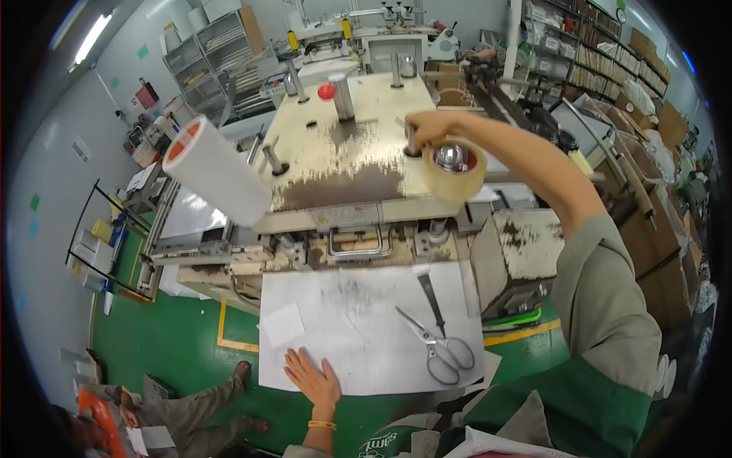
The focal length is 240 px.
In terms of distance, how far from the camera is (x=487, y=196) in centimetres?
53.4

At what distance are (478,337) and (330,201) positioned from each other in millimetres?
417

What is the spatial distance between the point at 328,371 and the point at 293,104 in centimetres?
71.2

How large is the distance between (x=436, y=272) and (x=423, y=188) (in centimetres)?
22.8

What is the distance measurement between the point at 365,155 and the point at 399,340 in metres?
0.39

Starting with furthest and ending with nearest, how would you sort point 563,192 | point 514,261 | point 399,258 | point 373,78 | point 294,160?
point 373,78 → point 399,258 → point 294,160 → point 514,261 → point 563,192

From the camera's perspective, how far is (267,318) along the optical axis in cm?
51.8

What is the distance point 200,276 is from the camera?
730 mm

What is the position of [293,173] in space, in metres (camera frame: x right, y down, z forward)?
(-0.148, -0.116, 0.448)

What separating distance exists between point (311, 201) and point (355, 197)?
0.08 m

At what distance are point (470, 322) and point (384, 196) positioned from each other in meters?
0.33

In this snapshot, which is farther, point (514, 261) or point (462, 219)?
point (462, 219)

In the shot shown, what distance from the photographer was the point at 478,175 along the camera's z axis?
0.34 m

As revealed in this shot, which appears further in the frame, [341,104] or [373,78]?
[373,78]

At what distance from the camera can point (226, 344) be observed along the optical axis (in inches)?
56.02

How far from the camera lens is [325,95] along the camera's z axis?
1.344 feet

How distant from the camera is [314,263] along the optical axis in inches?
22.83

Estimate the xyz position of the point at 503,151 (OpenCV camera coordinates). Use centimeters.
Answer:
(16.4, -9.5, 23.8)

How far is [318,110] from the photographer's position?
1.853ft

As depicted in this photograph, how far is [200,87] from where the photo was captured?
2.38m

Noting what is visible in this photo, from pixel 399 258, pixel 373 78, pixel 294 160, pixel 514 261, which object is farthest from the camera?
pixel 373 78

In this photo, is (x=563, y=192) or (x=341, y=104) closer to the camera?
(x=563, y=192)

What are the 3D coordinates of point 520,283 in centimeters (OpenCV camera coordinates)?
(26.2, 9.1, 33.3)
